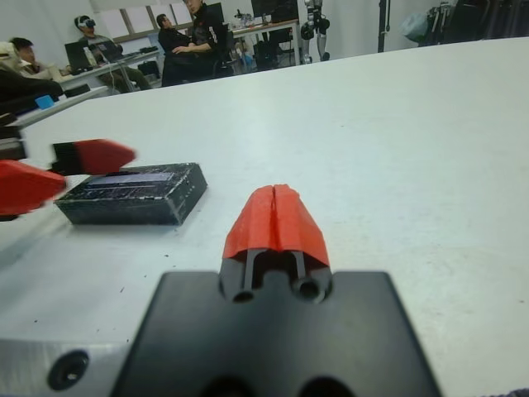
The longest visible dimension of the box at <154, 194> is 121 mm.
